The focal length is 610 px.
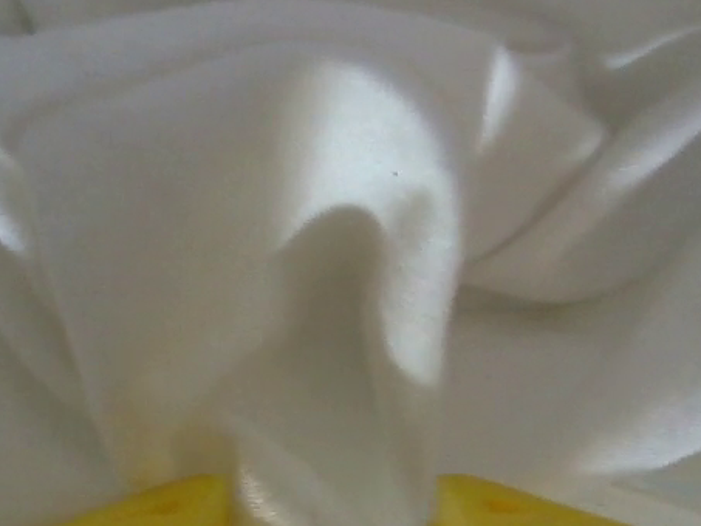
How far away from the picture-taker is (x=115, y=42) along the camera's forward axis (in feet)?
0.283

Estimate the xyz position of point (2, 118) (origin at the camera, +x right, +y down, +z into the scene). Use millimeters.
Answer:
(-45, -19, 77)

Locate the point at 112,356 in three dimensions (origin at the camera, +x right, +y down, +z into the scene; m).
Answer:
(-0.031, 0.012, 0.077)

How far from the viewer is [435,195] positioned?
8.4cm

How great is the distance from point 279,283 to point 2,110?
0.043m

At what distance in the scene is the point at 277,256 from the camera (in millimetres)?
83

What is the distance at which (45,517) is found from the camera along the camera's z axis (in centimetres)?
7.7

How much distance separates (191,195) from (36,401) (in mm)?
35

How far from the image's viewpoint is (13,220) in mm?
77

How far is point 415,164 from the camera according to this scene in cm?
8.3

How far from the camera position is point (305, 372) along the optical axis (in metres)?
0.086

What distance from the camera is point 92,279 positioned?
3.00 inches

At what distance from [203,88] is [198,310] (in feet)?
0.097

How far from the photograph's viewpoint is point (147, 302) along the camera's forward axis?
7.8cm

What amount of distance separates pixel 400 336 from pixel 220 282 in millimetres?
26

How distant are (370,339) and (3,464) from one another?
0.052 metres

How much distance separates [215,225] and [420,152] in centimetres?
2.9

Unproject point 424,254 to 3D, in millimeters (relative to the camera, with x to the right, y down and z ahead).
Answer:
(10, -1, 85)
